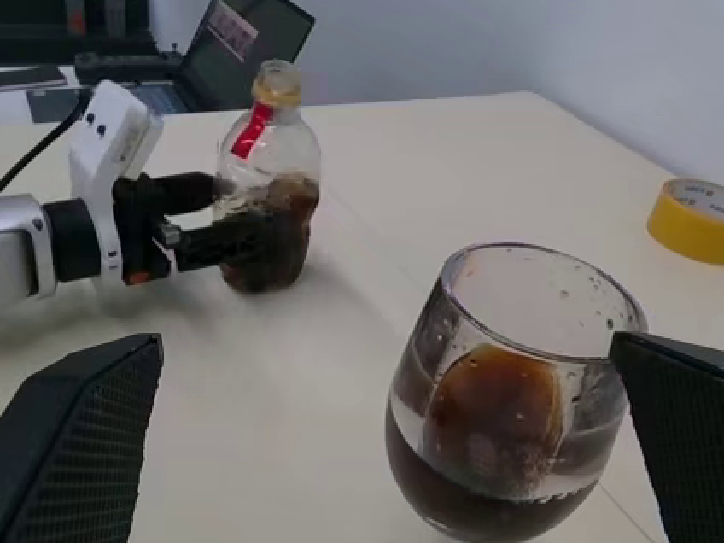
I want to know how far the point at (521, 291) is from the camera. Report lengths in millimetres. Around 221 mm
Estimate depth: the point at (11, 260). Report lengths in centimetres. Around 35.8 cm
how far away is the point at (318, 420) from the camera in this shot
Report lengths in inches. Around 14.7 in
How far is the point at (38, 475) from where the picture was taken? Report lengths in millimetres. Around 60 mm
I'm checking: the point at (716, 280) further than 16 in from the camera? Yes
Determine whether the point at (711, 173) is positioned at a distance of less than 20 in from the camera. No
